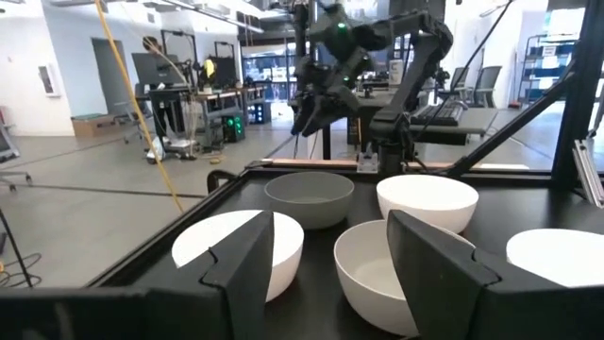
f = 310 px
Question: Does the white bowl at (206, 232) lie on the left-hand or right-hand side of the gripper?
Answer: left

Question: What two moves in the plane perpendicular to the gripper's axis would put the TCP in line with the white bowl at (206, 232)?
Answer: left: 149 millimeters and down: 169 millimeters

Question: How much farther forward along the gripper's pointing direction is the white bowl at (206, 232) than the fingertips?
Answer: 276 millimeters

